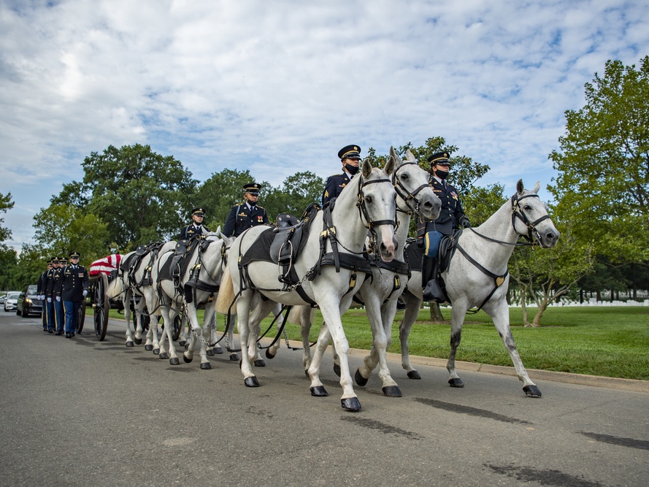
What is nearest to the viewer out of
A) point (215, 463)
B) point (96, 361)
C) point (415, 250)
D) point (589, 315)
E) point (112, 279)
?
point (215, 463)

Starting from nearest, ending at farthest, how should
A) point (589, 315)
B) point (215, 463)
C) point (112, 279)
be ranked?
point (215, 463) < point (112, 279) < point (589, 315)

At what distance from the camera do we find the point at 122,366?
923cm

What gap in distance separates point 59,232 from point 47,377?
3757 cm

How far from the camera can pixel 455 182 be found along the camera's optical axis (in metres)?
24.5

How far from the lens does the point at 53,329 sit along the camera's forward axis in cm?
1826

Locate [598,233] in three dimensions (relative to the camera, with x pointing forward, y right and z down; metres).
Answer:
(28.72, 14.17, -0.53)

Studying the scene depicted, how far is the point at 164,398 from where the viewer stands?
20.8 feet

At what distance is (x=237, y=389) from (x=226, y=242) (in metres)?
2.88

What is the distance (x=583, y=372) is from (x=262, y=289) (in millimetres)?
4887

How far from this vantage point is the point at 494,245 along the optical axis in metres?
7.32

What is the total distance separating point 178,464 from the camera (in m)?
3.95

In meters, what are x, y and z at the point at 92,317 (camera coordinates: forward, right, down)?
(31.60, -13.50, 4.29)

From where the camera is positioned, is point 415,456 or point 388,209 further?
point 388,209

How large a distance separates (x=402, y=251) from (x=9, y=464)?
462cm

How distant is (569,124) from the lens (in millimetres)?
32775

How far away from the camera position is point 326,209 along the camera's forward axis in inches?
259

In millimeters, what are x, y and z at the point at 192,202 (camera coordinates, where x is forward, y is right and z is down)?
(59723, -14461, -4473)

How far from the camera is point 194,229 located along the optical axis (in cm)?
1126

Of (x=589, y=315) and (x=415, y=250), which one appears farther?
(x=589, y=315)

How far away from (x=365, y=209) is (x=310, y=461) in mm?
2789

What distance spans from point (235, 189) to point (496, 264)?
190 ft

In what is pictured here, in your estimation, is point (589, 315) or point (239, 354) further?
point (589, 315)
